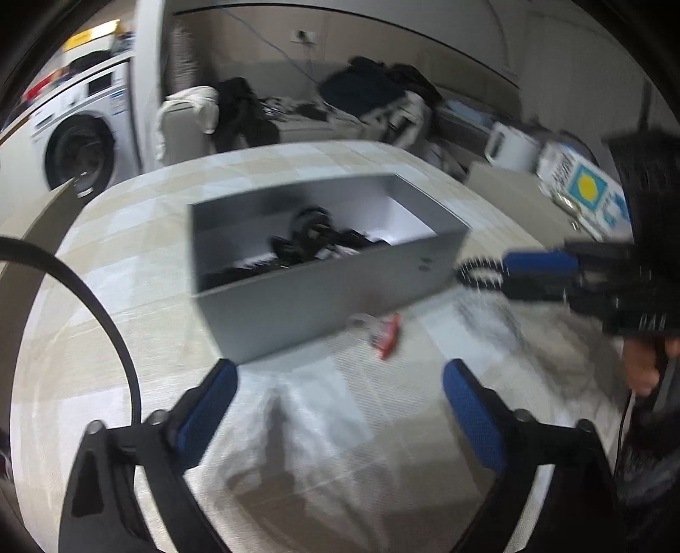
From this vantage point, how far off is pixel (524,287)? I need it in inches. roughly 4.7 inches
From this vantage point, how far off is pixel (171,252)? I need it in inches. roughly 8.5 inches
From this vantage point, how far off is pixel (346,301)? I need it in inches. roughly 6.0 inches
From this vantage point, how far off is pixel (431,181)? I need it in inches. roughly 15.8 inches
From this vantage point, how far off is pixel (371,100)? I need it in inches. roughly 40.0 inches
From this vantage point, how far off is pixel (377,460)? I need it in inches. roughly 4.6 inches
